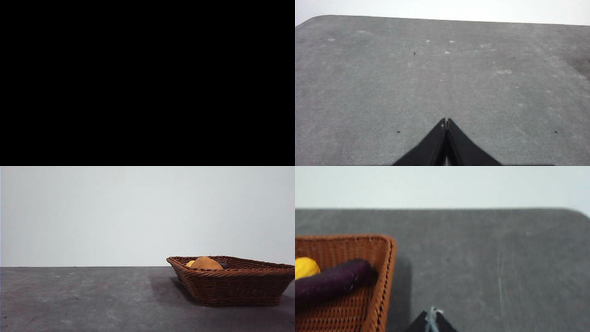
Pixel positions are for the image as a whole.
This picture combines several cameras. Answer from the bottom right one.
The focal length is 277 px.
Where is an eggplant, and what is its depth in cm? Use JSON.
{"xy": [318, 284], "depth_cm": 33.9}
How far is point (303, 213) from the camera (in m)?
0.68
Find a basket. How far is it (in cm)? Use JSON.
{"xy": [382, 295], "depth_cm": 31.1}
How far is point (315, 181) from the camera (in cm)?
68.5
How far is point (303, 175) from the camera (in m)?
0.68
